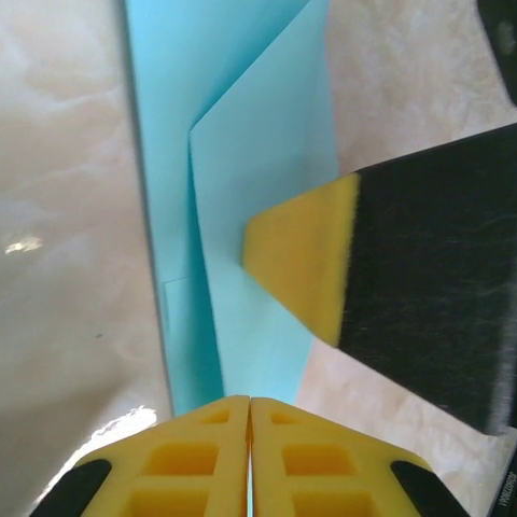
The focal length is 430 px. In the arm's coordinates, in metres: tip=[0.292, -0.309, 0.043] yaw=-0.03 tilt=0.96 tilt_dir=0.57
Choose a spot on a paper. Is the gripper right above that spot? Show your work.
Paper: at (194, 49)
Going straight down, the gripper lands at: (171, 392)
Gap right in the picture ≈ 0.006 m
Gap up in the picture ≈ 0.094 m
Picture right, in the arm's axes = (cos(yaw), sin(yaw)) = (cos(-0.03), sin(-0.03)) = (1.000, -0.030)
Picture up, in the arm's axes = (-sin(yaw), cos(yaw)) = (0.030, 1.000)
Move = gap right × picture right + gap up × picture up = 0.006 × (1.000, -0.030) + 0.094 × (0.030, 1.000) = (0.009, 0.094) m
Goal = tip + move = (0.292, -0.309) + (0.009, 0.094) = (0.301, -0.215) m
Distance to move = √(0.009² + 0.094²) = 0.094 m
Lined up (within 0.02 m)? 0.094 ≥ 0.02, so no
